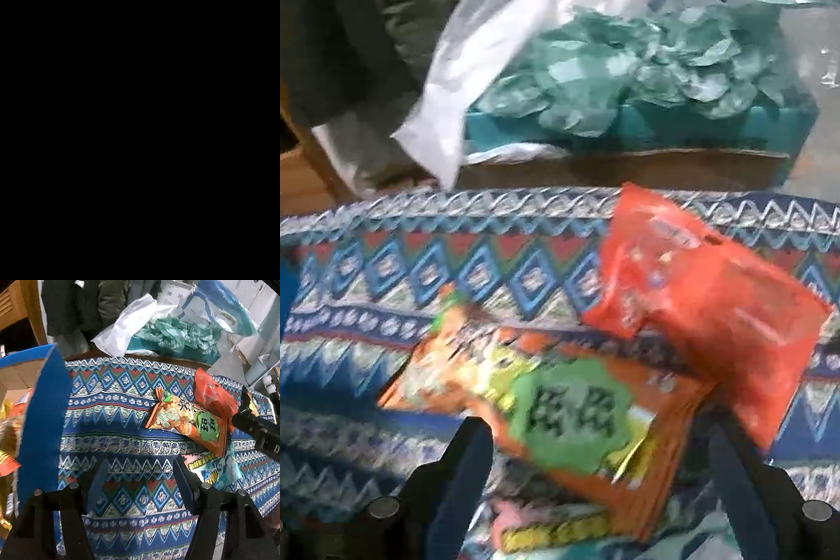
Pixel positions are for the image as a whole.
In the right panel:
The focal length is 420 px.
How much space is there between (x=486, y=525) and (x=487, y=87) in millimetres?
358

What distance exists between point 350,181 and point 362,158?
5.1 cm

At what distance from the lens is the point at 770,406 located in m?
0.19

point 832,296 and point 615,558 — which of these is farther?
point 832,296

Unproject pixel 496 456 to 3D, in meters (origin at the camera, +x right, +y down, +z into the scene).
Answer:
(-0.038, 0.099, 0.220)

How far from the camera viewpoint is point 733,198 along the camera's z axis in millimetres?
259

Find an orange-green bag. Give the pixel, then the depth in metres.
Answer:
[563,406], 0.188 metres

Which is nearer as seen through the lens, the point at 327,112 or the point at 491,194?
the point at 491,194

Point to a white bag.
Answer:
(475, 54)

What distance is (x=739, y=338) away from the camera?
201 mm

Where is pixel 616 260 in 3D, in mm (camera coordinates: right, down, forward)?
(30, -11, 225)

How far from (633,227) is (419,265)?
0.483 feet

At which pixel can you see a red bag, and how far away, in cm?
(712, 311), 20.5 cm

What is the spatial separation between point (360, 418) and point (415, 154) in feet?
1.07

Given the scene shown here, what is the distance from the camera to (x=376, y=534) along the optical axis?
64mm

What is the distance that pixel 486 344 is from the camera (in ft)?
0.65

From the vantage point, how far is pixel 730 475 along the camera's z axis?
0.09m

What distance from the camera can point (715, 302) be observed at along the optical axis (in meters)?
0.21

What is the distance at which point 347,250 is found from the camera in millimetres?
288

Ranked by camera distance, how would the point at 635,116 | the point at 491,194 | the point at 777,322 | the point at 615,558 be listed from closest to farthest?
the point at 615,558, the point at 777,322, the point at 491,194, the point at 635,116
